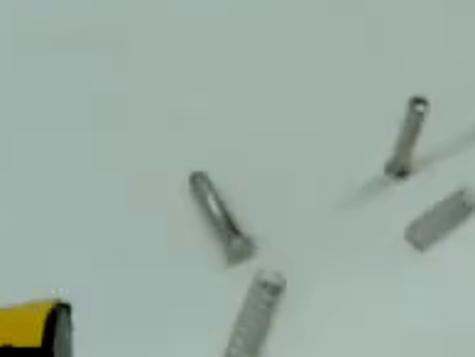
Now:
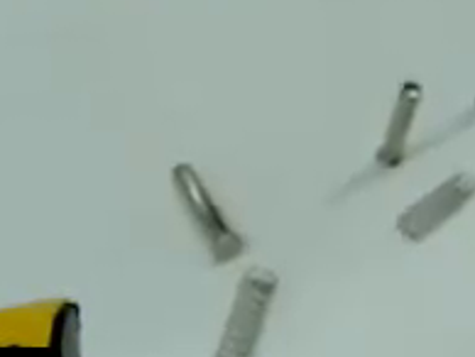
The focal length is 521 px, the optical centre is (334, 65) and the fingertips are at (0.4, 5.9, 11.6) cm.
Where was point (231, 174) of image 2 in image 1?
[240, 179]
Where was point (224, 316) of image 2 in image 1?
[233, 316]
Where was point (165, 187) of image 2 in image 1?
[179, 193]
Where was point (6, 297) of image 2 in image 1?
[3, 297]
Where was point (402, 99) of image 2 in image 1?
[410, 112]
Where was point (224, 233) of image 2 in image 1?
[236, 237]
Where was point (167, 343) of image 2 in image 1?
[174, 343]
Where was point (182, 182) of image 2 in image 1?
[197, 188]
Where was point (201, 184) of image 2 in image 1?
[216, 191]
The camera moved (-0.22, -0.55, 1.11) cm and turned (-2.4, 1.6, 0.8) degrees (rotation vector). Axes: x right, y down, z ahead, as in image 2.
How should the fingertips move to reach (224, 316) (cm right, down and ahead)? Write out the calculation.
Same point in image 1: (233, 316)
Lens distortion: large, but it has little effect on this depth
With the camera's turn undone = (233, 316) rotated by (2.4, -1.6, -0.8) degrees = (223, 292)
Shift in y = 292 - 316 = -24 px
Pixels from centre = 292 - 65 = 227 px
Depth = (focal length × move down - pixels from centre × move ahead) / shift = (521 × (-0.55) - 227 × 1.11) / (-24) = (-286.55 - 251.97) / (-24) = -538.52 / (-24) = 22.4 cm
Right of the camera ≈ -5.3 cm
Down from the camera ≈ 12.0 cm
Offset = (right, down, depth) - fingertips = (-5.3, 12.0, 22.4) - (0.4, 5.9, 11.6) = (-5.7, 6.1, 10.8) cm
Between the fingers? no
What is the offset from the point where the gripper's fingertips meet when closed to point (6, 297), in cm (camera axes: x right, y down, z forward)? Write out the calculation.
Same point in image 1: (3, 297)
Lens distortion: too large to triangulate
Estimated depth ≈ 20.2 cm
Right of the camera ≈ -16.3 cm
Down from the camera ≈ 11.5 cm
Offset = (right, down, depth) - fingertips = (-16.3, 11.5, 20.2) - (0.4, 5.9, 11.6) = (-16.7, 5.6, 8.6) cm
Between the fingers? no
